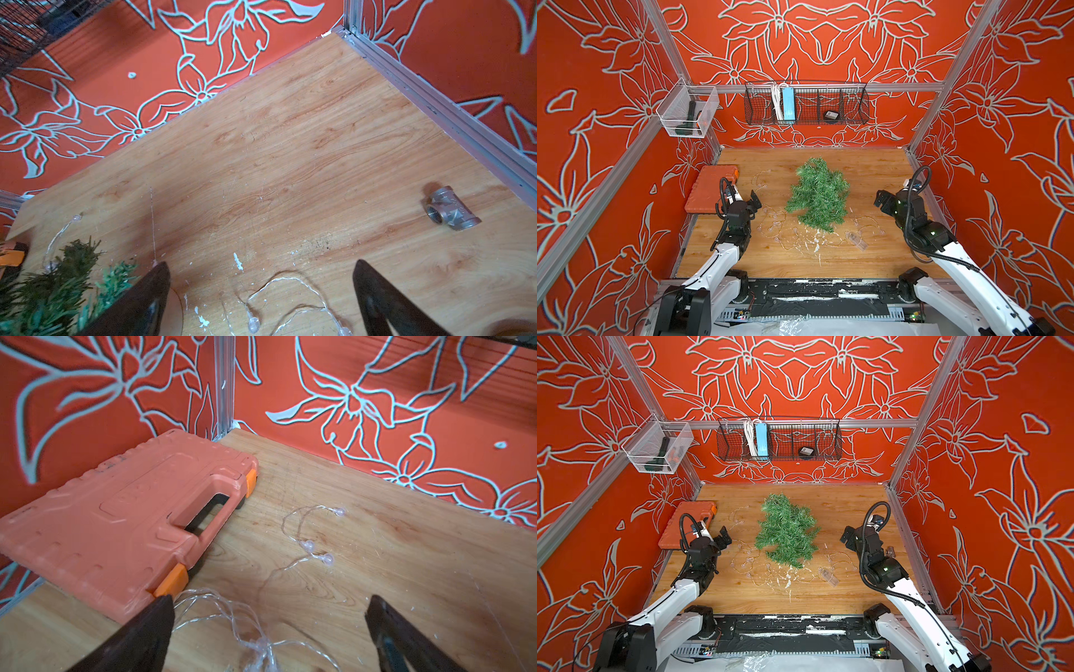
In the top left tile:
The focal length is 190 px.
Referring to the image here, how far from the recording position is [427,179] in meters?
0.271

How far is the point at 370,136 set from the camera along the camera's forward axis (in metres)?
0.331

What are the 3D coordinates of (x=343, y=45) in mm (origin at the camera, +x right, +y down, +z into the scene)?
(197, -270, 461)

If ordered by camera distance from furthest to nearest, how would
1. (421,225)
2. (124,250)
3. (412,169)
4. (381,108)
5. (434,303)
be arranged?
(124,250)
(381,108)
(412,169)
(421,225)
(434,303)

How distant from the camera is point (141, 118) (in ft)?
1.863

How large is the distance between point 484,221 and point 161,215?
1.724 ft

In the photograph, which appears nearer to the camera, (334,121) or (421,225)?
(421,225)

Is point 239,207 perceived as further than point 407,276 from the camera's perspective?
Yes

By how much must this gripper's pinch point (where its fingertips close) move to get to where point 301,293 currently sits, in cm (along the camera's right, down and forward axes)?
(5.2, 11.6, 16.4)

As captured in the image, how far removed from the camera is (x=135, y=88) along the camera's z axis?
50.6 centimetres

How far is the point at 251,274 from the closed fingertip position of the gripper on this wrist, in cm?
22.5

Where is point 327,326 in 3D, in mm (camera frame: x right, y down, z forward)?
(81, 188, 234)

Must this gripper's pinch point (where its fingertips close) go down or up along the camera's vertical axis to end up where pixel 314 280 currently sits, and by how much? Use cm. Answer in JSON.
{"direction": "down", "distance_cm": 9.9}

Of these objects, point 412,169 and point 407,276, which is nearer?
point 407,276

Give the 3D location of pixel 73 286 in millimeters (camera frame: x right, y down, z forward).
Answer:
(-186, 113, 185)

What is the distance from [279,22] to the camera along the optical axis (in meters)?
0.485

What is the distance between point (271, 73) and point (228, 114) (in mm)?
155

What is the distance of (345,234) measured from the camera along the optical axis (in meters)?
0.273

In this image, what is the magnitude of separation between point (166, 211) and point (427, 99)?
589 mm

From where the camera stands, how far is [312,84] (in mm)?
436

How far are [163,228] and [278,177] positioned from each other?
257 millimetres

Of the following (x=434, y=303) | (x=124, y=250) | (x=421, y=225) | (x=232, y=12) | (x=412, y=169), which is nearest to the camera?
(x=434, y=303)

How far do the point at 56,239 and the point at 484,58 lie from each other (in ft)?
3.121

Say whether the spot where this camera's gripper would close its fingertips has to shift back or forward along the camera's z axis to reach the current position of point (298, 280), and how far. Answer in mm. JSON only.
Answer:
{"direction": "forward", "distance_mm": 172}

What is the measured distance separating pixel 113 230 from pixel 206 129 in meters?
0.307

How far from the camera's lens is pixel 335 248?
0.884 ft

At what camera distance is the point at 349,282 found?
0.246 metres
